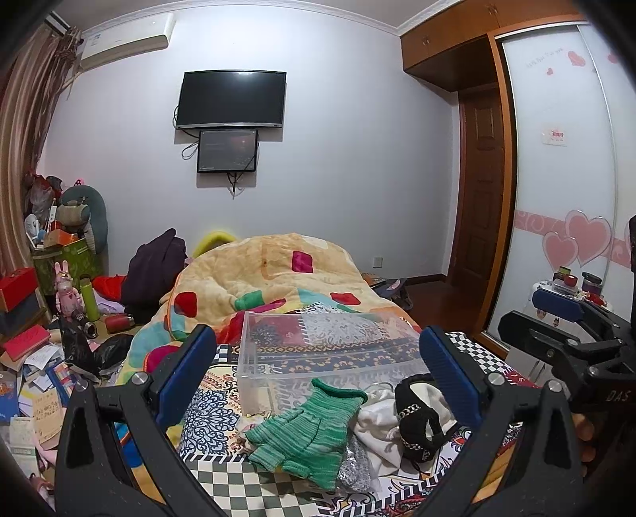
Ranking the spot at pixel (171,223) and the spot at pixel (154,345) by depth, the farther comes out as the spot at pixel (171,223).
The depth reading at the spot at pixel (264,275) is 0.86 m.
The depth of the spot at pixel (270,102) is 1.40 m.
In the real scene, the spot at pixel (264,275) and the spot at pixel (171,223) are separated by 1.08 m, point to point.
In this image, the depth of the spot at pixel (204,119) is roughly 1.29 m.
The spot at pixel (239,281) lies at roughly 0.83 m from the camera.
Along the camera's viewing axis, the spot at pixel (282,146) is 1.59 m out.
